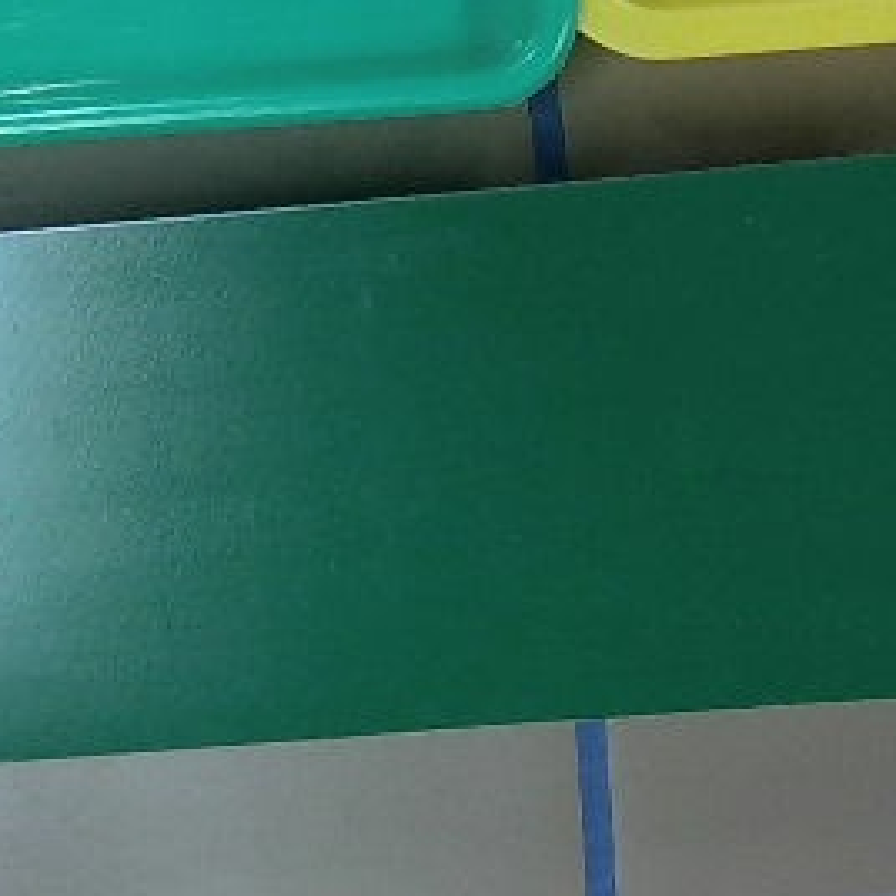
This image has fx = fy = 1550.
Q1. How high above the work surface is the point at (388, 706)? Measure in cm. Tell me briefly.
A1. Its height is 7.0 cm.

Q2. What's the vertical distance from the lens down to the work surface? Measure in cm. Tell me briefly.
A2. The camera is at 49.6 cm.

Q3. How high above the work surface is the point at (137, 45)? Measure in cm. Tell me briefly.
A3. It's 0.0 cm up.

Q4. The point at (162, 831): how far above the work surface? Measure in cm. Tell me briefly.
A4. It's 0.0 cm up.

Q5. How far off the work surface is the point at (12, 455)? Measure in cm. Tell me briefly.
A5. Its height is 6.8 cm.

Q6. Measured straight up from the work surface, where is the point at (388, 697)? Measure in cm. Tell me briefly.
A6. Its height is 7.0 cm.

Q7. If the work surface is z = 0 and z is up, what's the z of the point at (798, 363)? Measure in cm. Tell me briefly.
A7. Its height is 6.9 cm.

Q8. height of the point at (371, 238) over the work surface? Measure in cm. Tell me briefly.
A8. Its height is 6.7 cm.

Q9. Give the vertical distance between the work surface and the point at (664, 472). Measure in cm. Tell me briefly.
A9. It's 6.9 cm up.

